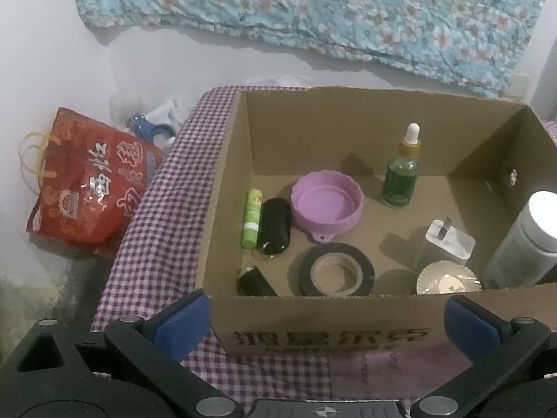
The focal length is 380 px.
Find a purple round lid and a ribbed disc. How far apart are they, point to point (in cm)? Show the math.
Purple round lid: at (327, 201), depth ≈ 38.3 cm
Ribbed disc: at (447, 280), depth ≈ 28.8 cm
Offset across the image ≈ 11.7 cm
Depth offset = 38.3 − 28.8 = 9.5 cm
Total distance = √(offset across the image² + depth offset²) = √(11.7² + 9.5²) = 15.1 cm
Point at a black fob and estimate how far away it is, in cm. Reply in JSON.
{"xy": [275, 225], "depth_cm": 35.7}
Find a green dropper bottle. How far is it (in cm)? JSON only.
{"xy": [398, 175], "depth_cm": 36.1}
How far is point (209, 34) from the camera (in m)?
0.911
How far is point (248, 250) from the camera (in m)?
0.350
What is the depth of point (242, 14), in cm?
84.9
